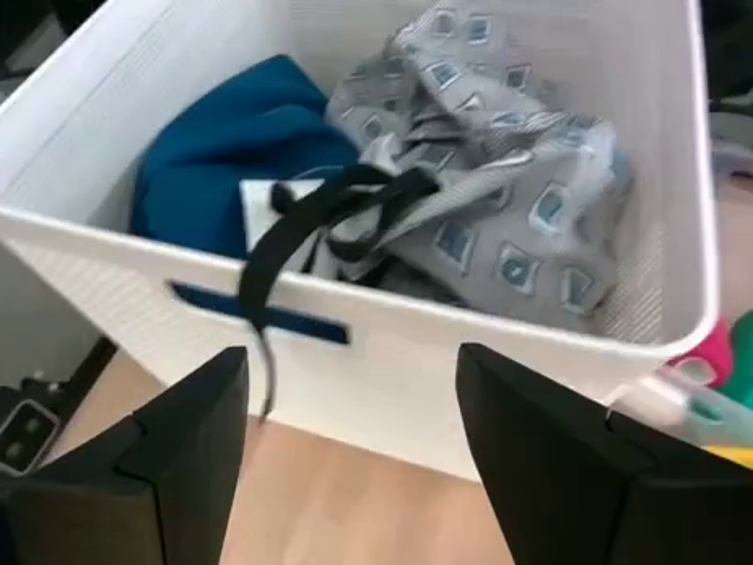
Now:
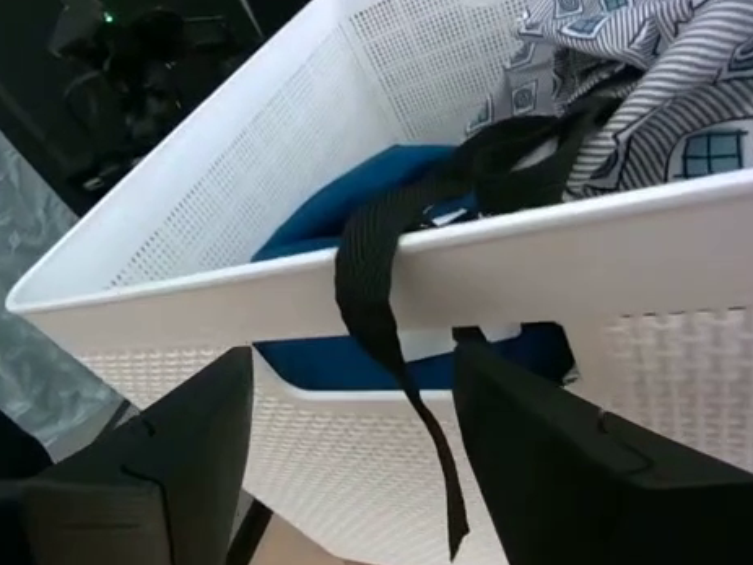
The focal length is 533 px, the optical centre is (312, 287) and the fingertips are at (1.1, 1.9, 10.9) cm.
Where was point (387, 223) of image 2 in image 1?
[273, 264]
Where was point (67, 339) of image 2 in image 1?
out of view
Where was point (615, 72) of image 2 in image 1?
[440, 136]
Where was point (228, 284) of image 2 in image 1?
[165, 257]
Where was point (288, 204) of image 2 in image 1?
[181, 97]
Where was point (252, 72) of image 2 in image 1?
out of view
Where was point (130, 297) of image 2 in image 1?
[77, 233]
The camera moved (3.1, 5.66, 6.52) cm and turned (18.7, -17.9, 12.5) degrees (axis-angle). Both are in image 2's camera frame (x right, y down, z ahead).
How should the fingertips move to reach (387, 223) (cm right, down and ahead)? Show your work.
Same point in image 1: (273, 264)
Lens distortion: small
With the camera's turn undone = (273, 264) rotated by (-18.7, 17.9, -12.5) degrees = (460, 434)
Parallax in y = 434 - 223 = 211 px
Pixels from centre = 434 - 287 = 147 px
Depth = (focal length * move down - pixels from centre * move ahead) / parallax = (533 * 5.66 - 147 * 6.52) / 211 = (3016.78 - 958.44) / 211 = 2058.34 / 211 = 9.8 cm
Right of the camera = (x - centre x) * depth / focal length = (387 - 312) * 9.8 / 533 = 1.4 cm
Down from the camera = (y - centre y) * depth / focal length = (223 - 287) * 9.8 / 533 = -1.2 cm
From the fingertips = (right, down, depth) - fingertips = (1.4, -1.2, 9.8) - (1.1, 1.9, 10.9) = (0.3, -3.1, -1.1) cm
Is that point where the fingertips would close? no
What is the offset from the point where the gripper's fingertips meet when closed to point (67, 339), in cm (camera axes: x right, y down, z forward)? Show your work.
Same point in image 1: out of view, so can't triangulate
Depth ~ 18.1 cm
Right of the camera = (x - centre x) * depth / focal length = (67 - 312) * 18.1 / 533 = -8.3 cm
Down from the camera = (y - centre y) * depth / focal length = (339 - 287) * 18.1 / 533 = 1.8 cm
From the fingertips = (right, down, depth) - fingertips = (-8.3, 1.8, 18.1) - (1.1, 1.9, 10.9) = (-9.4, -0.1, 7.2) cm
Is that point where the fingertips would close? no
